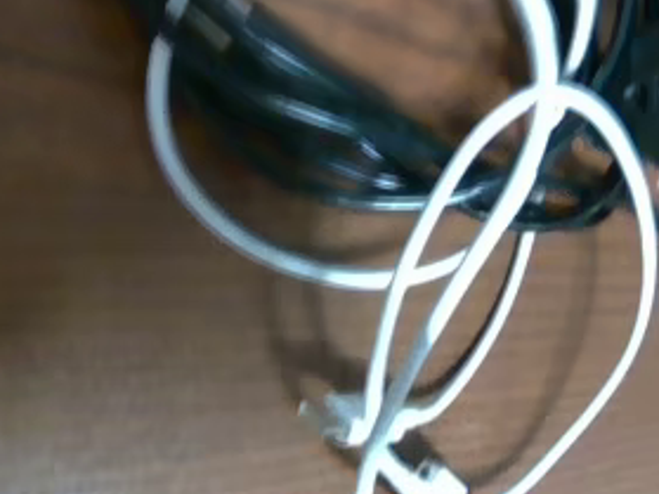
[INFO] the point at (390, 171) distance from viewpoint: 16.7 centimeters
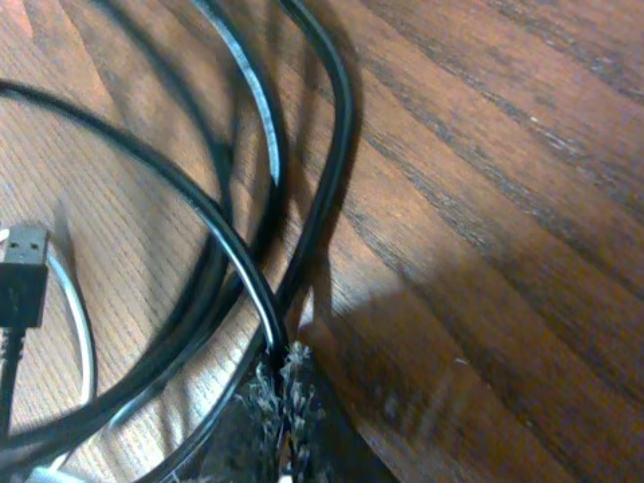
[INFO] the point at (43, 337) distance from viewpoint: 14.6 centimeters
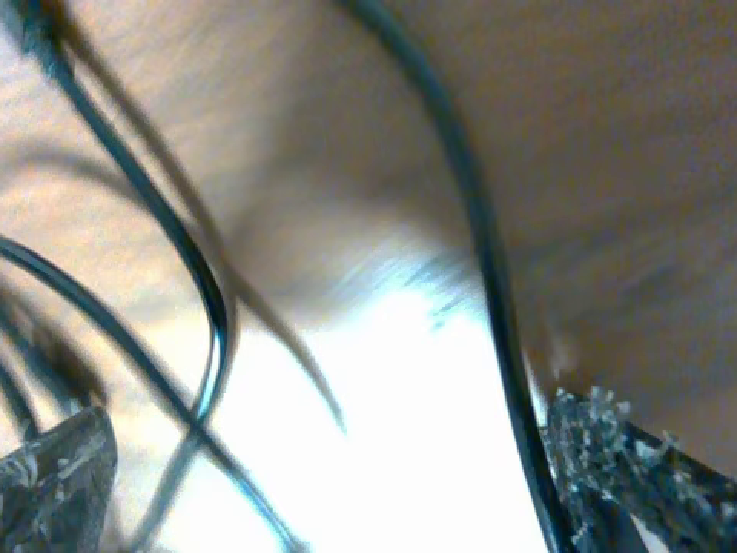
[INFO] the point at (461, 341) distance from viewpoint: 10.0 centimeters
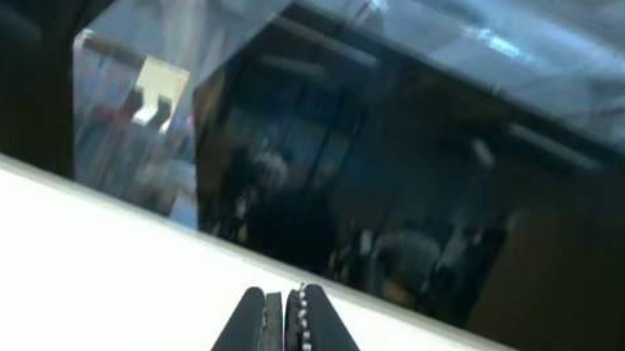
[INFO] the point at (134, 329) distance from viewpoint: 62.4 centimeters
